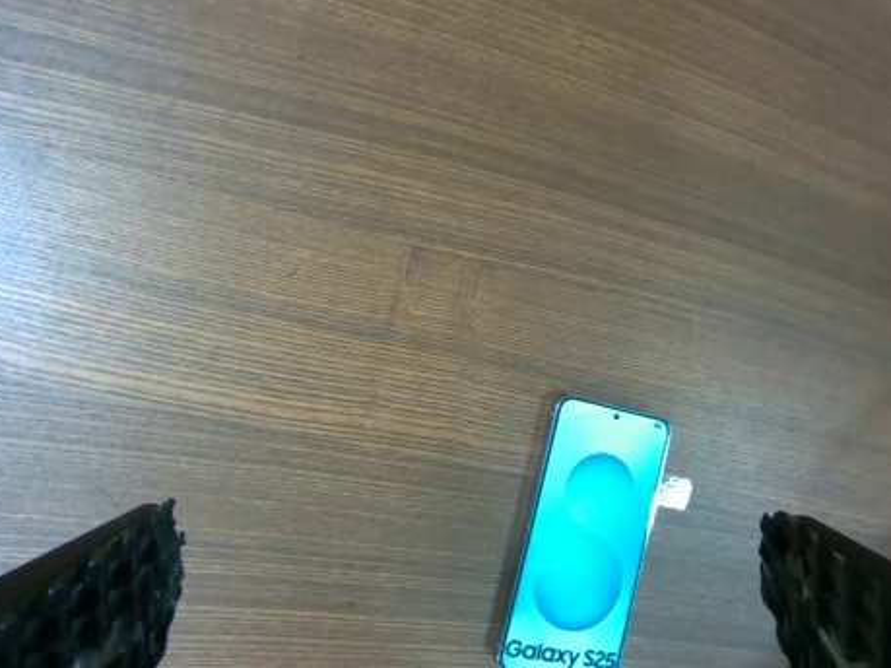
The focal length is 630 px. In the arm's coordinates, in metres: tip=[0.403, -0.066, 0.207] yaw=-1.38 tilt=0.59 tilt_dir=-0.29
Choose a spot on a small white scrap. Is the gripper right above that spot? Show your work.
Small white scrap: pixel (674, 490)
Going straight down, the gripper lands at: (347, 412)
Offset right in the picture ≈ 0.185 m
Offset up in the picture ≈ -0.048 m
Picture right, in the arm's axes = (cos(yaw), sin(yaw)) = (cos(-1.38), sin(-1.38)) = (0.190, -0.982)
Picture up, in the arm's axes = (-sin(yaw), cos(yaw)) = (0.982, 0.190)
Move = offset right × picture right + offset up × picture up = 0.185 × (0.190, -0.982) + (-0.048) × (0.982, 0.190) = (-0.012, -0.191) m
Goal = tip + move = (0.403, -0.066) + (-0.012, -0.191) = (0.391, -0.257) m
Distance to move = √((-0.012)² + (-0.191)²) = 0.191 m
Lined up (within 0.02 m)? 0.191 ≥ 0.02, so no
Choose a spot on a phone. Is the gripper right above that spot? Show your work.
Phone: pixel (593, 519)
Going straight down, the gripper lands at: (347, 412)
Offset right in the picture ≈ 0.129 m
Offset up in the picture ≈ -0.059 m
Picture right, in the arm's axes = (cos(yaw), sin(yaw)) = (cos(-1.38), sin(-1.38)) = (0.190, -0.982)
Picture up, in the arm's axes = (-sin(yaw), cos(yaw)) = (0.982, 0.190)
Move = offset right × picture right + offset up × picture up = 0.129 × (0.190, -0.982) + (-0.059) × (0.982, 0.190) = (-0.033, -0.138) m
Goal = tip + move = (0.403, -0.066) + (-0.033, -0.138) = (0.370, -0.204) m
Distance to move = √((-0.033)² + (-0.138)²) = 0.142 m
Lined up (within 0.02 m)? 0.142 ≥ 0.02, so no
